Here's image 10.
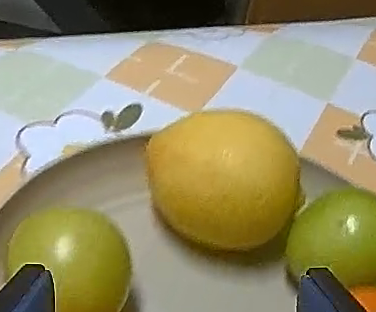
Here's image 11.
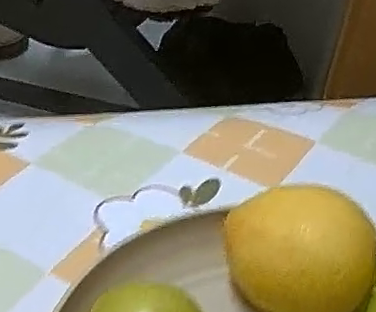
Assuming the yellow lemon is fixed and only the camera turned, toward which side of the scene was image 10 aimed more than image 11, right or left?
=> right
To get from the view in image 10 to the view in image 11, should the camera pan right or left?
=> left
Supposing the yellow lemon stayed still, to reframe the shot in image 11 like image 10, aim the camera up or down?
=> down
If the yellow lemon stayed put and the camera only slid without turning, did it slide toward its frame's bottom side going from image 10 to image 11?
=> no
